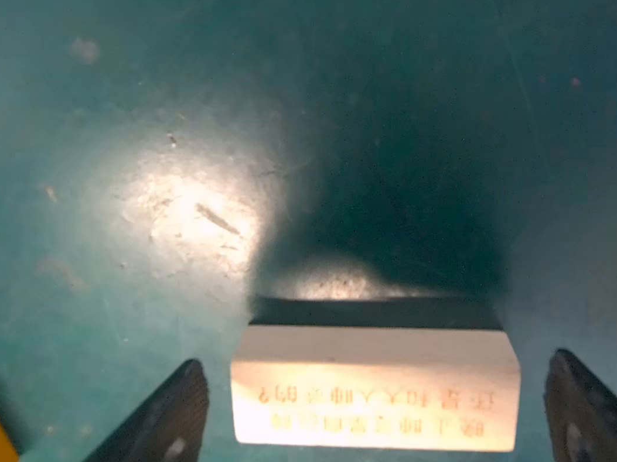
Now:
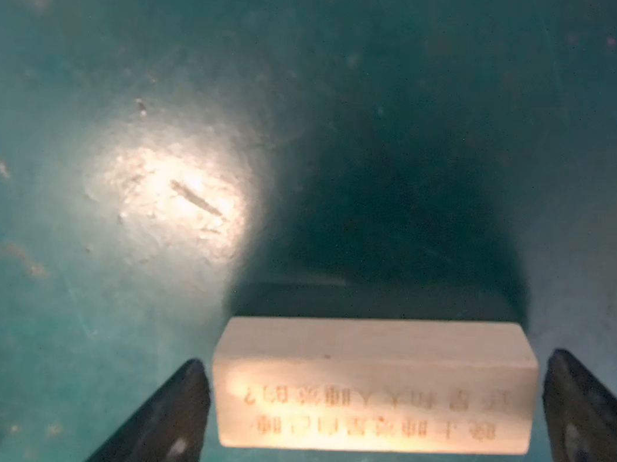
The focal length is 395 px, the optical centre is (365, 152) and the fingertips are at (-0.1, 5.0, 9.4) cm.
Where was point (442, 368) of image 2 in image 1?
[435, 371]
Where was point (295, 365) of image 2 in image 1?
[303, 368]
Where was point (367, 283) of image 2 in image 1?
[368, 295]
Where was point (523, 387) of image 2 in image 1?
[507, 388]
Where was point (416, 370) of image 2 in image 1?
[412, 372]
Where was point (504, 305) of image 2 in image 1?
[491, 315]
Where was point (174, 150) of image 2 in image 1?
[199, 177]
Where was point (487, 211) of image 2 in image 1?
[473, 230]
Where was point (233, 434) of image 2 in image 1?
[248, 431]
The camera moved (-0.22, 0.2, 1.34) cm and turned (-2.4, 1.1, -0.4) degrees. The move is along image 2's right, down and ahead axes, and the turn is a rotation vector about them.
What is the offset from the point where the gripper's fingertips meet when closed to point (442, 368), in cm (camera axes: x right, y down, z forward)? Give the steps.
Same point in image 1: (435, 371)
Lens distortion: small
Corrected for the turn = (435, 371) rotated by (2.4, -1.1, 0.4) degrees = (424, 350)
Shift in x = 424 − 442 = -18 px
Pixels from centre = 424 − 365 = 59 px
Depth = (focal length × move right − pixels from centre × move ahead) / shift = (395 × (-0.22) − 59 × 1.34) / (-18) = (-86.9 − 79.06) / (-18) = -165.96 / (-18) = 9.2 cm
Right of the camera ≈ 1.8 cm
Down from the camera ≈ 4.7 cm
Offset = (right, down, depth) − fingertips = (1.8, 4.7, 9.2) − (-0.1, 5.0, 9.4) = (1.9, -0.3, -0.2) cm
Between the fingers? yes
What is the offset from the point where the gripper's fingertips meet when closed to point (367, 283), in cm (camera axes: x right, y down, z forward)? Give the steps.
Same point in image 1: (368, 295)
Lens distortion: small
Corrected for the turn = (368, 295) rotated by (2.4, -1.1, 0.4) degrees = (359, 277)
Shift in x = 359 − 367 = -8 px, too small to triangulate
Depth by eye ≈ 10.1 cm
Right of the camera ≈ 0.0 cm
Down from the camera ≈ 3.1 cm
Offset = (right, down, depth) − fingertips = (0.0, 3.1, 10.1) − (-0.1, 5.0, 9.4) = (0.1, -1.9, 0.7) cm
Between the fingers? maybe
